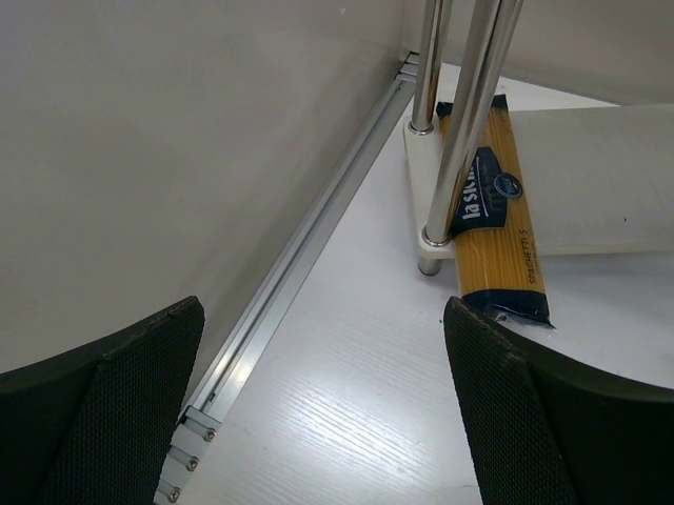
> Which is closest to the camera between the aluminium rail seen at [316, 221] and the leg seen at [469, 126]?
The leg is the nearer one.
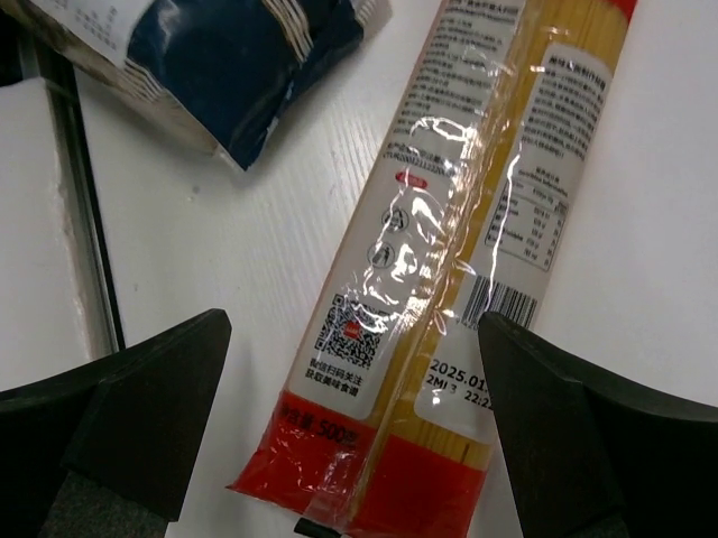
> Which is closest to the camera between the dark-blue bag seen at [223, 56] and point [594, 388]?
Point [594, 388] is the nearer one.
